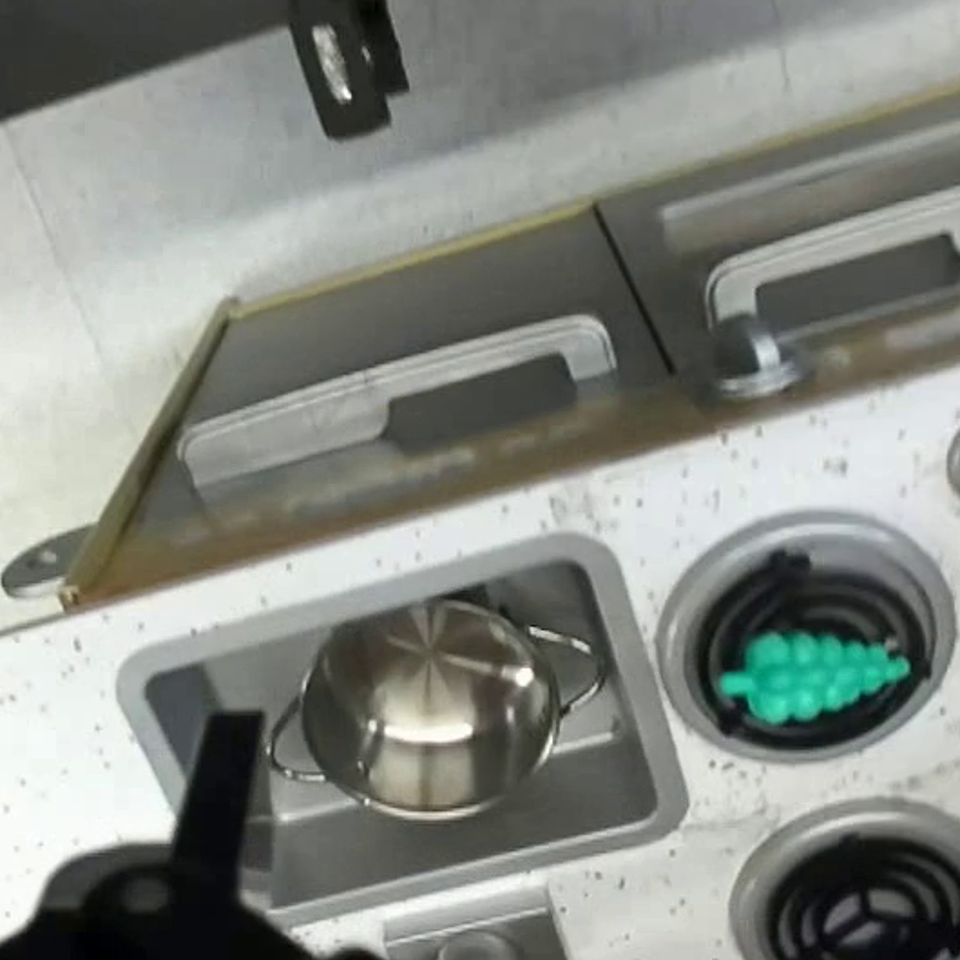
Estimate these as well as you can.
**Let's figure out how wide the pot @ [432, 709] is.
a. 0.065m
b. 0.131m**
b

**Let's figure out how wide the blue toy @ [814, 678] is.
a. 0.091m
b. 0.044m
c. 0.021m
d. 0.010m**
b

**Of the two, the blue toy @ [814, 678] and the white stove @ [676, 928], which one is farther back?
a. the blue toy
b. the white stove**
b

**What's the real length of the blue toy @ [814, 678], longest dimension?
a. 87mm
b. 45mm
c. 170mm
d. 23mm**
a

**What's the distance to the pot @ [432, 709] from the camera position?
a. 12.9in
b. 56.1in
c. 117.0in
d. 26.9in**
d

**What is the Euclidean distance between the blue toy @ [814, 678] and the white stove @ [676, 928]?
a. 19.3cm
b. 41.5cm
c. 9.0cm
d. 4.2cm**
a

